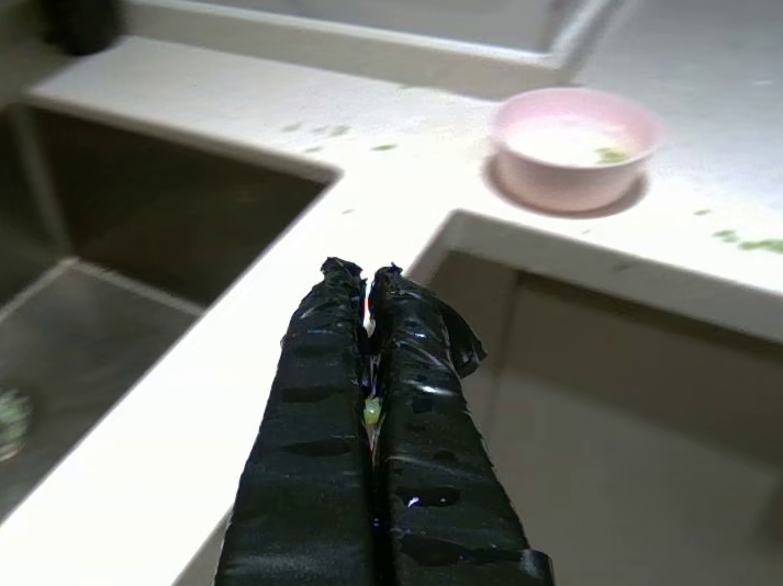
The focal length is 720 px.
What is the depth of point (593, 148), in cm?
57.1
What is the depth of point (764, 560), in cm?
64.6
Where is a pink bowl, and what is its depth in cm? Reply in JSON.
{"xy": [574, 132], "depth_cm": 58.1}
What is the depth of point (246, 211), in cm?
68.1
